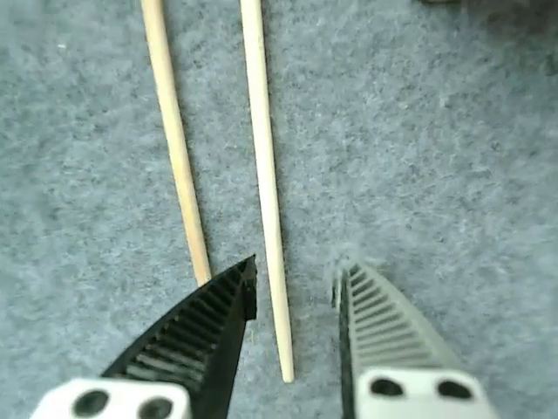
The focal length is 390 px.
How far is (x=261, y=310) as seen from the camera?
0.147 m

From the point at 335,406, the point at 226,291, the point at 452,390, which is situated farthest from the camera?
the point at 335,406

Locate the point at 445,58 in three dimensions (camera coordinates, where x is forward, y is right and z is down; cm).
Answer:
(11.5, 4.8, -4.4)

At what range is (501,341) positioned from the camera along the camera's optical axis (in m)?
0.142

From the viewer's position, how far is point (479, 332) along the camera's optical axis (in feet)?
0.465

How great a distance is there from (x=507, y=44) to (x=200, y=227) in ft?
0.359

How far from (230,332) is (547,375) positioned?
0.403ft

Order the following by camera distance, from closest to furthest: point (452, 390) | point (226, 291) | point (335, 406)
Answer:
point (452, 390) → point (226, 291) → point (335, 406)

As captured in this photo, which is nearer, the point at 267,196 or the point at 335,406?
the point at 267,196

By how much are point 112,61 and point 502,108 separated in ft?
0.393

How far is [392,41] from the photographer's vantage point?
0.114 meters

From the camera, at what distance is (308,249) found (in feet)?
0.452

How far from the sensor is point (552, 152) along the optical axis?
0.393 ft

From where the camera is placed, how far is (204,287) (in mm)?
112

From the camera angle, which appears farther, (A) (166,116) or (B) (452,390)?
(A) (166,116)

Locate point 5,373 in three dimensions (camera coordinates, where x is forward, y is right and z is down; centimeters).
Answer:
(17.0, -11.9, 7.1)

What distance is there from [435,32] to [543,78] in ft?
0.113

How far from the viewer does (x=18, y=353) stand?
16.5 cm

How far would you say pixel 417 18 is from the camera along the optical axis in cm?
11.2

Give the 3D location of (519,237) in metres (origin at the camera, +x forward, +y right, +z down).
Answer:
(0.129, 0.079, 0.009)

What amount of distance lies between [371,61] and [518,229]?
72mm

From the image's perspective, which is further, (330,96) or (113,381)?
(330,96)

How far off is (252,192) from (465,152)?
6.9 cm
